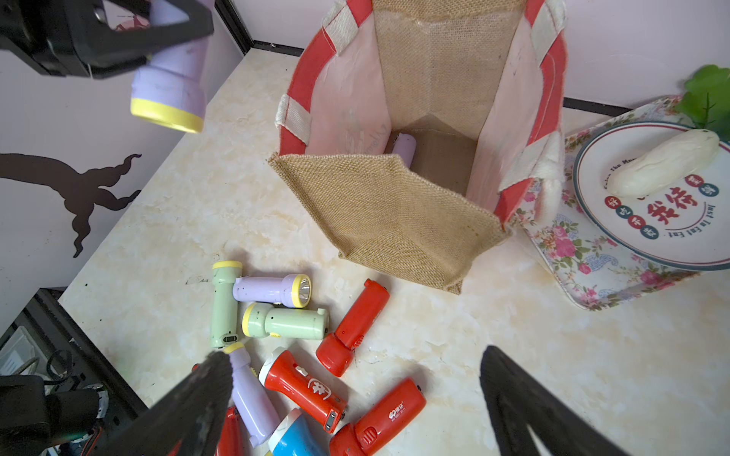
Along the camera's viewing axis, the floral tray at column 616, row 277 is 32.5 centimetres out.
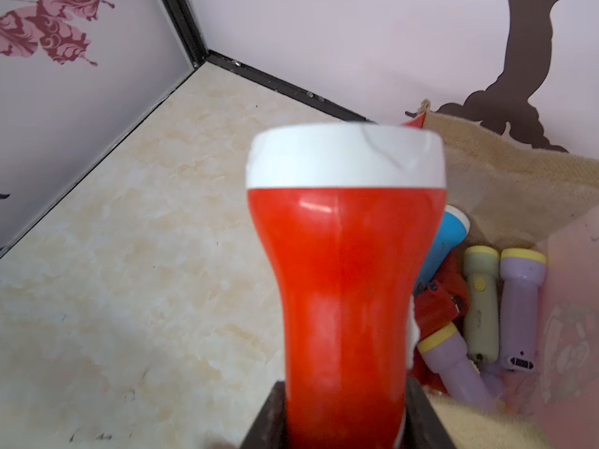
Along the camera's viewing axis, the tote bag at column 520, row 189 is 26.8 centimetres out.
